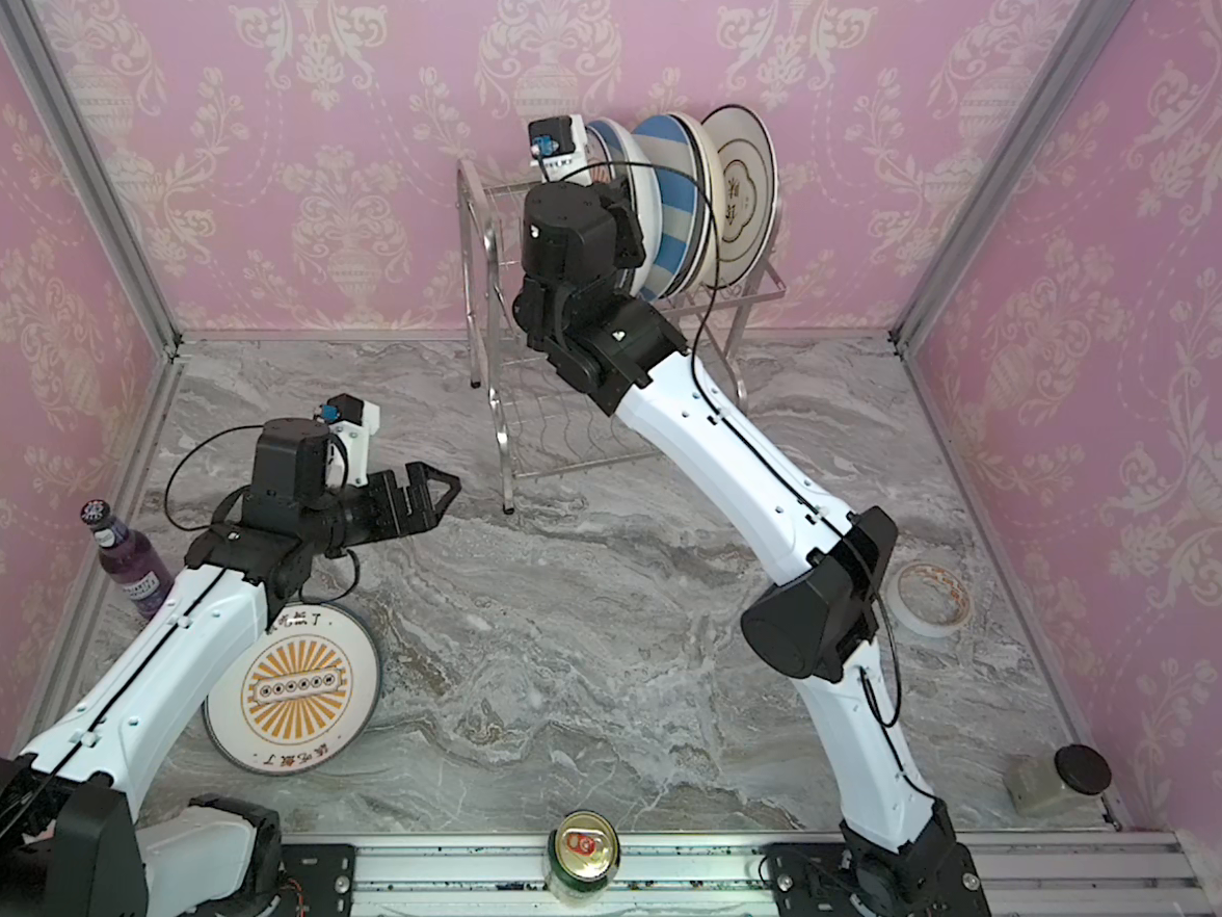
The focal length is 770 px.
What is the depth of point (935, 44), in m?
0.905
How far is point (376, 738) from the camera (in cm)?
84.8
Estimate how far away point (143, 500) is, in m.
1.057
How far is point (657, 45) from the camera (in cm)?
91.1
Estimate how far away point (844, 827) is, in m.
0.680
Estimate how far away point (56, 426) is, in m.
0.987
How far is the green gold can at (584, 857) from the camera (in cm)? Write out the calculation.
True size ≈ 6.7 cm
Opposite edges: (546, 857), (622, 857)
Size in pixels = 622 - 546 = 76 px
Depth = focal length · true size / size in pixels = 770 · 6.7 / 76 = 67.9 cm
